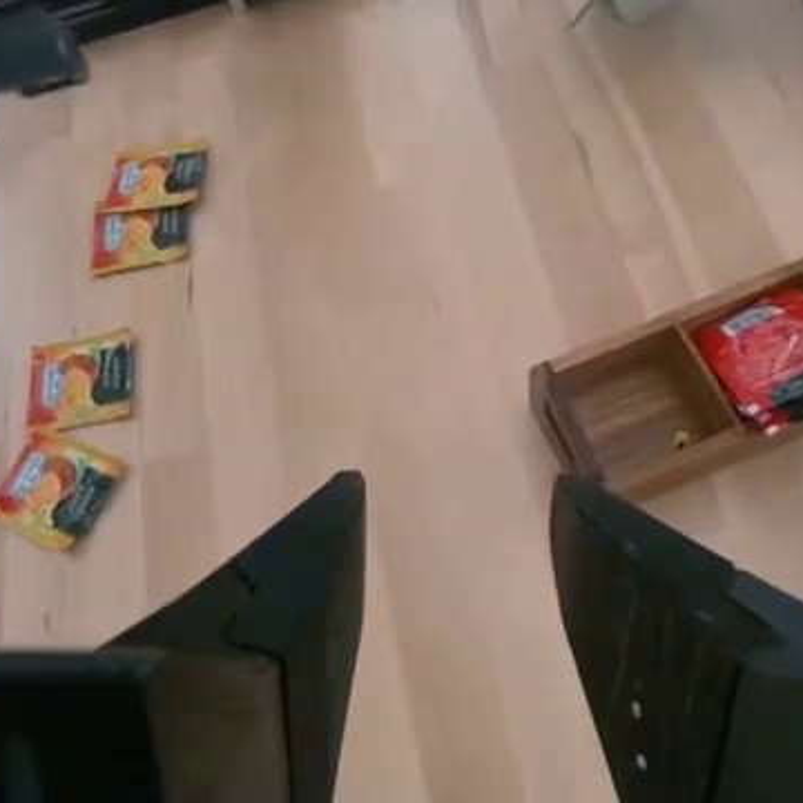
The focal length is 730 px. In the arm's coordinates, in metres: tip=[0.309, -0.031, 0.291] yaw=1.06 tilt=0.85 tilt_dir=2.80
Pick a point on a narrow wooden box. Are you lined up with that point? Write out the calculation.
Narrow wooden box: pixel (632, 420)
Spot straight below the gripper: (524, 694)
Error right in the picture ≈ 0.072 m
Error up in the picture ≈ 0.142 m
Picture right, in the arm's axes = (cos(yaw), sin(yaw)) = (cos(1.06), sin(1.06)) = (0.489, 0.872)
Picture up, in the arm's axes = (-sin(yaw), cos(yaw)) = (-0.872, 0.489)
Move = error right · picture right + error up · picture up = 0.072 · (0.489, 0.872) + 0.142 · (-0.872, 0.489) = (-0.089, 0.132) m
Goal = tip + move = (0.309, -0.031) + (-0.089, 0.132) = (0.220, 0.101) m
Length of the move = √((-0.089)² + 0.132²) = 0.159 m
Lined up (within 0.02 m)? 0.159 ≥ 0.02, so no
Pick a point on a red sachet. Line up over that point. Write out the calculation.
Red sachet: pixel (790, 355)
Spot straight below the gripper: (524, 694)
Error right in the picture ≈ 0.143 m
Error up in the picture ≈ 0.148 m
Picture right, in the arm's axes = (cos(yaw), sin(yaw)) = (cos(1.06), sin(1.06)) = (0.489, 0.872)
Picture up, in the arm's axes = (-sin(yaw), cos(yaw)) = (-0.872, 0.489)
Move = error right · picture right + error up · picture up = 0.143 · (0.489, 0.872) + 0.148 · (-0.872, 0.489) = (-0.059, 0.197) m
Goal = tip + move = (0.309, -0.031) + (-0.059, 0.197) = (0.250, 0.166) m
Length of the move = √((-0.059)² + 0.197²) = 0.206 m
Lined up before the move (within 0.02 m)? 0.206 ≥ 0.02, so no
